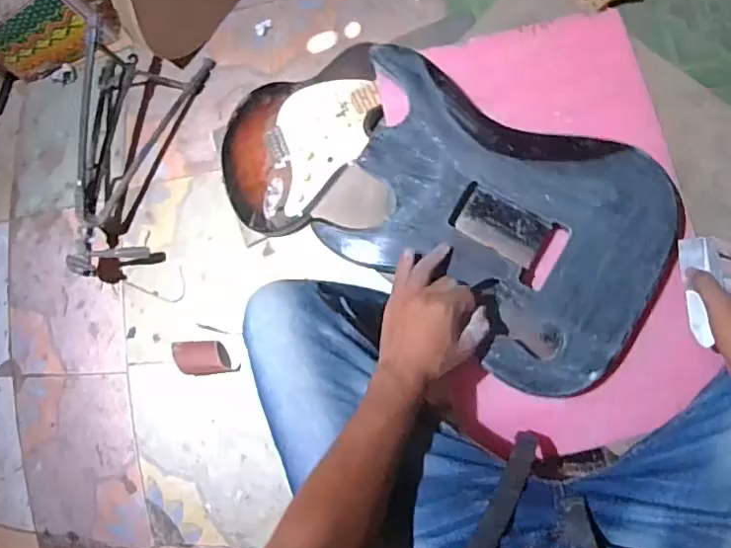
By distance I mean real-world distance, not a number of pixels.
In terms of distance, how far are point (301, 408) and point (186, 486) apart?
0.748m

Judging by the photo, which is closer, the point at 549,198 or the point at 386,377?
the point at 386,377

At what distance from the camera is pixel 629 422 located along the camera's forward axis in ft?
2.128

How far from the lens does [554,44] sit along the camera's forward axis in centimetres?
71.1

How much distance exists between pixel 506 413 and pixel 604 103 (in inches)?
15.78

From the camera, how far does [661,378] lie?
0.637m

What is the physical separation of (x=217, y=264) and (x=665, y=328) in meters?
0.892

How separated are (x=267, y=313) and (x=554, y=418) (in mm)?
344

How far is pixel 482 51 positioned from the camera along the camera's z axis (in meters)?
0.736

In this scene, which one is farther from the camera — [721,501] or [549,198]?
[549,198]

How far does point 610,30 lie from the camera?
693mm

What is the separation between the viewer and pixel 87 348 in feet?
4.200

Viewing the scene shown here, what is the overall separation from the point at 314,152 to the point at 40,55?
2.679 feet

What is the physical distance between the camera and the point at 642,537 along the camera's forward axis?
0.478 meters

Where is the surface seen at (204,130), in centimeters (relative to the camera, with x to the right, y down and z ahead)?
(-36.7, -30.7, 129.6)

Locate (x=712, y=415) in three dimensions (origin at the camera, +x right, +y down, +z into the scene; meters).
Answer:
(0.346, 0.158, 0.538)

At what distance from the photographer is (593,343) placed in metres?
0.612

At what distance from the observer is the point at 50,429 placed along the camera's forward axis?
127.0cm

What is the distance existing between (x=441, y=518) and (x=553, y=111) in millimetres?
493

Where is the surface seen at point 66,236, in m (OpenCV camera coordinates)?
(-0.725, -0.067, 1.332)
